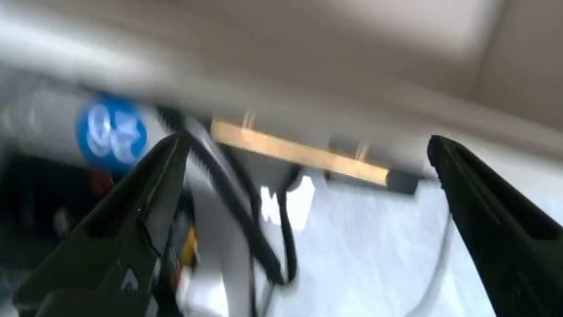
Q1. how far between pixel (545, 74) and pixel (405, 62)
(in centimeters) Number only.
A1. 11.9

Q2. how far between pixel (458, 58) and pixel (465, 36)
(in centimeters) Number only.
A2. 2.3

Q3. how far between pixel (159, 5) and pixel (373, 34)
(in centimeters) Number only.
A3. 20.8

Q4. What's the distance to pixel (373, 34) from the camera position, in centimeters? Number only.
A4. 31.5

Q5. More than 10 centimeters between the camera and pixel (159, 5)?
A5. Yes.

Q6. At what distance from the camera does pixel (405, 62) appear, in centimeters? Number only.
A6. 32.2

